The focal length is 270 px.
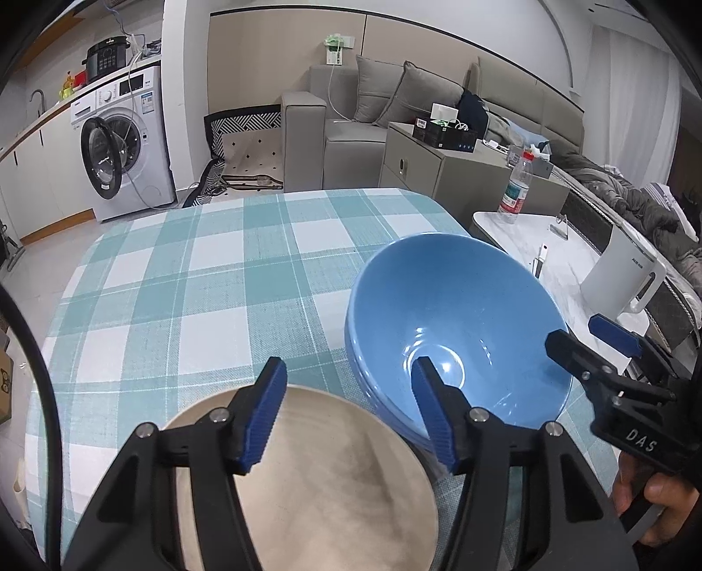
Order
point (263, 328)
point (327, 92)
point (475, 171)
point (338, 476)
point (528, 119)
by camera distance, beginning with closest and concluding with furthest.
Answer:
point (338, 476) → point (263, 328) → point (475, 171) → point (327, 92) → point (528, 119)

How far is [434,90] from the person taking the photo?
1.122 m

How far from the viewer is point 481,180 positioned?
709 mm

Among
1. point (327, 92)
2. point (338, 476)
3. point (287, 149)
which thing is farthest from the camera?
point (327, 92)

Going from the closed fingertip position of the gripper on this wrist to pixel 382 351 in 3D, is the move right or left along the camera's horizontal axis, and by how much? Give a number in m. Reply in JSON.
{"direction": "right", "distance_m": 0.025}

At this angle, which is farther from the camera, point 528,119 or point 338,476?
point 528,119

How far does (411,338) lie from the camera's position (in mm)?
216

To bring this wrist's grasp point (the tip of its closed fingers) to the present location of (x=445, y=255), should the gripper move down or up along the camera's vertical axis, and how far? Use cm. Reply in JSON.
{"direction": "up", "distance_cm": 6.5}

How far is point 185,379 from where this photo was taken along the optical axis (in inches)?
8.21

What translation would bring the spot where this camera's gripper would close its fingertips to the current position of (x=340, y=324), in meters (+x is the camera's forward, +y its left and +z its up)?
(0.144, 0.009, 0.002)

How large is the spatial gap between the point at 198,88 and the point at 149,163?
53.6cm

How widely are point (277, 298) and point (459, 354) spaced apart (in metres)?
0.196

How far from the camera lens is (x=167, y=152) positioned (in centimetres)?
107.6

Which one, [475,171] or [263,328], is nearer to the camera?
[263,328]

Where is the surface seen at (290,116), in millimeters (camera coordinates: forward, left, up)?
(954, 248, 746)

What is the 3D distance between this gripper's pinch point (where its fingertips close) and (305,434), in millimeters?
92

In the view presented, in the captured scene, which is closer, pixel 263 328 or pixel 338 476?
pixel 338 476

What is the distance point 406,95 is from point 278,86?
0.882m

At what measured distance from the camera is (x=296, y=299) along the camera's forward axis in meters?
0.292

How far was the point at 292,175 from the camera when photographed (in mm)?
1189

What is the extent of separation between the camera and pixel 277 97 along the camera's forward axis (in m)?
1.440

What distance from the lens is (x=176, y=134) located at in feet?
3.352

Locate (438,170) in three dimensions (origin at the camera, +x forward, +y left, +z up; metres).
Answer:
(0.684, -0.254, 0.345)

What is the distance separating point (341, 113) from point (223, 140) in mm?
846

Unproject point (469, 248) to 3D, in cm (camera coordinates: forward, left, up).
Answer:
(20.8, -10.1, 3.6)

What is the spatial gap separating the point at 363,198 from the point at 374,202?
0.024m

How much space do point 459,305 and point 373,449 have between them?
138mm
